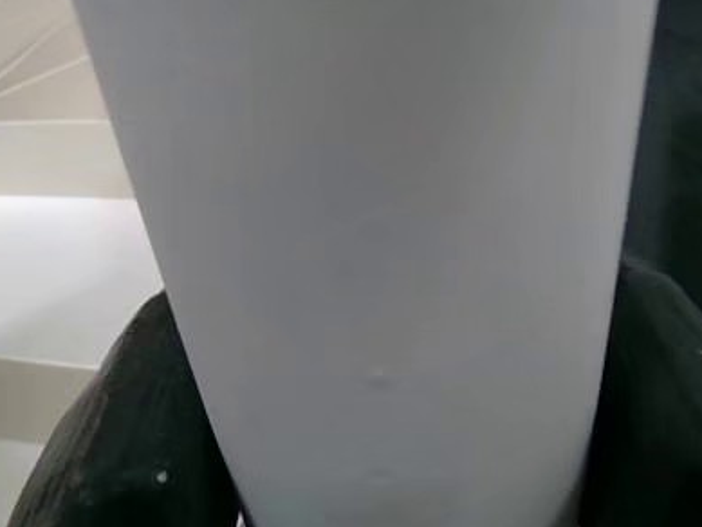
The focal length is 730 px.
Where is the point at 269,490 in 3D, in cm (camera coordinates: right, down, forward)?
(-0.7, 2.0, 6.4)

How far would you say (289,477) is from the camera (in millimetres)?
62

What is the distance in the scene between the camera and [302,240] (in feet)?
0.170

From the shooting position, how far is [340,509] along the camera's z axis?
0.062 metres

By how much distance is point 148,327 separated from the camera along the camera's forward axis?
0.072 meters

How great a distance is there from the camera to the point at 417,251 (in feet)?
0.169

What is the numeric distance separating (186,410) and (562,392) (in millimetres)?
31

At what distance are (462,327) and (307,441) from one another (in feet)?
0.052

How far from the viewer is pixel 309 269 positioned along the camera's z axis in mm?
52

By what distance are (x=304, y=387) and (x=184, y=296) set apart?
1.2 centimetres

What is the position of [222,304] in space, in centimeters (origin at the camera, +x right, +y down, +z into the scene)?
(-1.0, 0.3, 5.6)

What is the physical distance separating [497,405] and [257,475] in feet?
0.072

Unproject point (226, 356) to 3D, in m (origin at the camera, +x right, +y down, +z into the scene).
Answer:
(-0.010, 0.007, 0.058)

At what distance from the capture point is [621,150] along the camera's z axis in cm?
5.6

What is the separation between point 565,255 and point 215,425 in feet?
0.107

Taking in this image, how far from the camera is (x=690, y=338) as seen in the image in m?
0.066

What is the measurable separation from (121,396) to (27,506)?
0.038 feet

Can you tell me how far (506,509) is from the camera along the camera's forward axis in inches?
2.47
